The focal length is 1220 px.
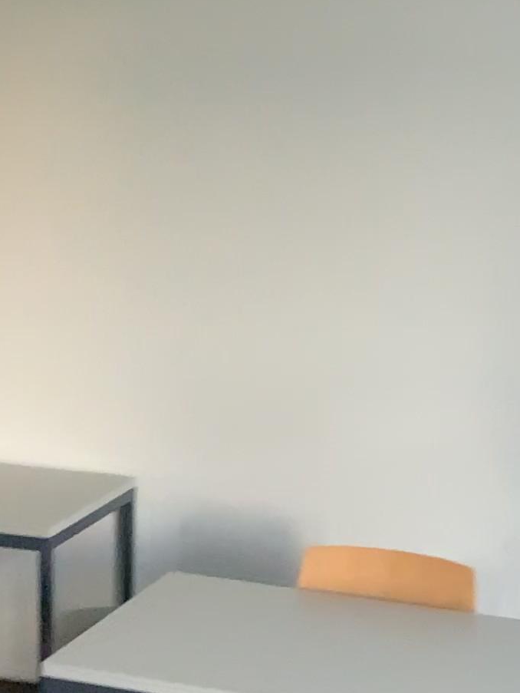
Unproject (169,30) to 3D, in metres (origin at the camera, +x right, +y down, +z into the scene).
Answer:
(-0.25, -0.88, 3.54)

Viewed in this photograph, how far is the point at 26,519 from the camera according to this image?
11.0 ft

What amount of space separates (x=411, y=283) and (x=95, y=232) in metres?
0.95

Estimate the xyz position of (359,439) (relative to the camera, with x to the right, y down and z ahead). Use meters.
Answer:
(0.29, 0.27, 3.52)

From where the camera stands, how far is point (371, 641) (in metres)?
2.46

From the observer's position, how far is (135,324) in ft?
12.1

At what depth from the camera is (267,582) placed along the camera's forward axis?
3607mm

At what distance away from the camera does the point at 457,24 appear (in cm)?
331

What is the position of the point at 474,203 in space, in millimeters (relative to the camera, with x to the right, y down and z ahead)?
(587, -389, 3356)

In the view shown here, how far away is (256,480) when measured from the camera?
11.9ft

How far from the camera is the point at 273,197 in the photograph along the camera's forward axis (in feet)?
11.5

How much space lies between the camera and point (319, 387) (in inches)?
139

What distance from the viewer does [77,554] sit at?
3.72m
